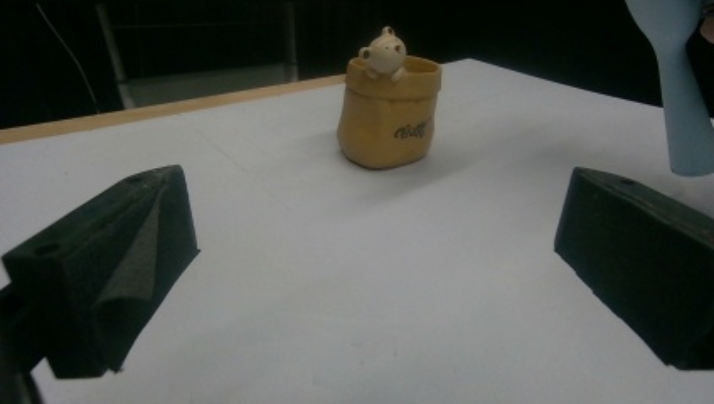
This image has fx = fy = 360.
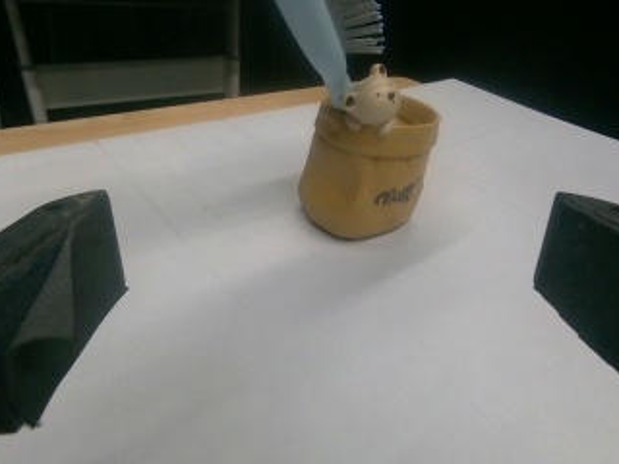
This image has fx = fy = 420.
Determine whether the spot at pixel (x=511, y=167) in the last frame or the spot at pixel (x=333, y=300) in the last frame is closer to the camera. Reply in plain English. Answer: The spot at pixel (x=333, y=300) in the last frame, by the look of it.
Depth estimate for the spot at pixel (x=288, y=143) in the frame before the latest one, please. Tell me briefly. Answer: Somewhere near 33.6 centimeters.
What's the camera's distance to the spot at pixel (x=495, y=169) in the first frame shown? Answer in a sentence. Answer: Its depth is about 31.7 centimeters.
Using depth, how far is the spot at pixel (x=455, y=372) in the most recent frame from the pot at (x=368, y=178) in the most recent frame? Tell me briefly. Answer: Around 11.5 centimeters.
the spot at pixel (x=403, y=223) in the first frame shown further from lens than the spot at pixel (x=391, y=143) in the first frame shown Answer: nope
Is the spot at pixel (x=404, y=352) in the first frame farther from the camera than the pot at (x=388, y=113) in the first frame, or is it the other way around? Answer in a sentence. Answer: The pot at (x=388, y=113) in the first frame is the more distant one.
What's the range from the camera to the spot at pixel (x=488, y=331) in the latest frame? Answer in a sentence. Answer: The spot at pixel (x=488, y=331) in the latest frame sits about 22.2 centimeters away.
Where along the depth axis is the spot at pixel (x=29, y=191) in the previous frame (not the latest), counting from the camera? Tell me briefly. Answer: Maybe 25.2 centimeters.
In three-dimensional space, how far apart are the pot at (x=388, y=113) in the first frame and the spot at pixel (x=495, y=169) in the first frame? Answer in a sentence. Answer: I'd say 11.3 centimeters.
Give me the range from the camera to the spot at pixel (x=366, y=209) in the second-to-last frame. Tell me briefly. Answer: Somewhere near 25.4 centimeters.
